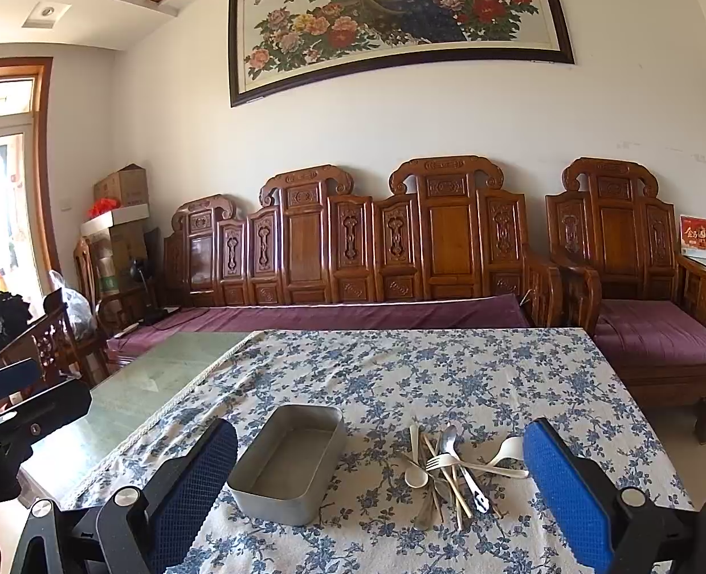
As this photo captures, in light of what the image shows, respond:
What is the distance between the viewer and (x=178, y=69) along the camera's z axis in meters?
1.823

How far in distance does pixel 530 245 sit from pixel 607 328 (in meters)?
0.601

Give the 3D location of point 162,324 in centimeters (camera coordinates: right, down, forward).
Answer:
(-106.3, 17.8, 173.7)

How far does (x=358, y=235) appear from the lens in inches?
65.23

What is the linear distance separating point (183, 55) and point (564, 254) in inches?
100.37

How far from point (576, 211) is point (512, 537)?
1455 mm

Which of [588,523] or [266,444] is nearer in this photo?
[588,523]

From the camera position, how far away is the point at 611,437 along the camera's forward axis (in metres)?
0.409

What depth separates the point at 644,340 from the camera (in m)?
0.816

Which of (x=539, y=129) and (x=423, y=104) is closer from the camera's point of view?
(x=539, y=129)

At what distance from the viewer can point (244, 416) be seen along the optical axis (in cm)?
63.8

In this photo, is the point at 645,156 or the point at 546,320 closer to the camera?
the point at 546,320

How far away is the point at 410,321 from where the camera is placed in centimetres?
131.2

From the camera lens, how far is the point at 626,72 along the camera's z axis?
1087 mm

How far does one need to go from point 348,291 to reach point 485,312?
0.664 metres

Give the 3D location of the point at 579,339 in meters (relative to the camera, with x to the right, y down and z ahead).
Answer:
(0.572, 0.120, 0.748)

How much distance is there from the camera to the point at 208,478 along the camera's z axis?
9.0 centimetres

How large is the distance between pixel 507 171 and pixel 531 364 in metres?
1.086

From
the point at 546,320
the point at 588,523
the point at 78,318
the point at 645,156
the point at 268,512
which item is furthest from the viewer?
the point at 78,318

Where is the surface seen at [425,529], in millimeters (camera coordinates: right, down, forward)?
(83, 289, 341)

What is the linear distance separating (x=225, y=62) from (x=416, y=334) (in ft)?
6.428

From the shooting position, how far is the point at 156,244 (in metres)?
2.120

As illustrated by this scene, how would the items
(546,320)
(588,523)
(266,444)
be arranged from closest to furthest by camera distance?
(588,523), (266,444), (546,320)
